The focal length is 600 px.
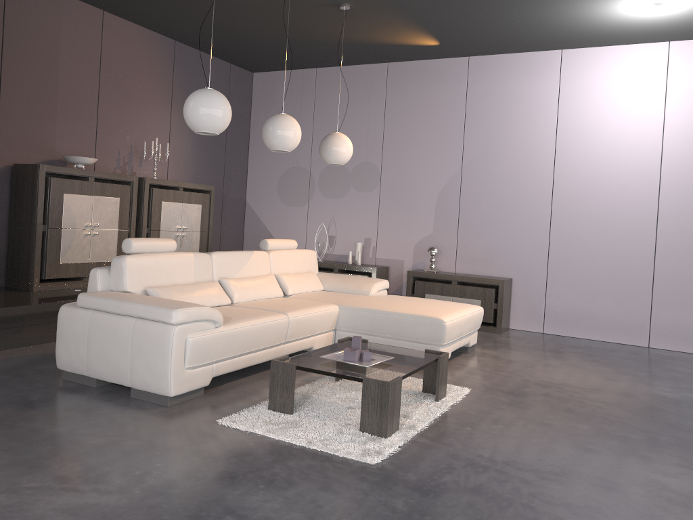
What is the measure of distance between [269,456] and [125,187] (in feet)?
12.9

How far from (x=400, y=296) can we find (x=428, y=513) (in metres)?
3.21

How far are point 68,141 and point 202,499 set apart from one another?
449 cm

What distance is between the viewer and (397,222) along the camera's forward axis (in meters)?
7.14

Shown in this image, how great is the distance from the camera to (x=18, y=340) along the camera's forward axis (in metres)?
4.30

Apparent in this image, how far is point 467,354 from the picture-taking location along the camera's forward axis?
504cm

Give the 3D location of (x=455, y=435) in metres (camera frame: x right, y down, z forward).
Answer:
(0.55, 1.04, 3.03)

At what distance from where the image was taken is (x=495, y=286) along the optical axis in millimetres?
6482

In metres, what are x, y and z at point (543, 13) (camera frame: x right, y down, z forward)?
(1.75, -1.92, 5.32)

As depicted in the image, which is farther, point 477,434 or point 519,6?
point 519,6

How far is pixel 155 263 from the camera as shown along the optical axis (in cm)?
391

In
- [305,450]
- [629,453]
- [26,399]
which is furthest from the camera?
[26,399]

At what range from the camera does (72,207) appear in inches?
209

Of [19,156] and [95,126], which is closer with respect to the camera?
[19,156]

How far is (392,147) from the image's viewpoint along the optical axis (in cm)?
719

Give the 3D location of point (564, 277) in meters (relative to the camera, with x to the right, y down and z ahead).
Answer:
(2.27, 0.49, 6.26)

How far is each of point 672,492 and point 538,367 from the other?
2191 millimetres

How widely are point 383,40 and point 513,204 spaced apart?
225 cm

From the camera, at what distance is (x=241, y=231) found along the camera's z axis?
8.16 m

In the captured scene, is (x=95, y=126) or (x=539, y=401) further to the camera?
(x=95, y=126)

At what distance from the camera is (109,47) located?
606 cm

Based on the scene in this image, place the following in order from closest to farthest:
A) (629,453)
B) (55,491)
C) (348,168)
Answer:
(55,491) < (629,453) < (348,168)

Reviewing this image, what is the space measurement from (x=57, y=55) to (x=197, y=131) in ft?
8.65
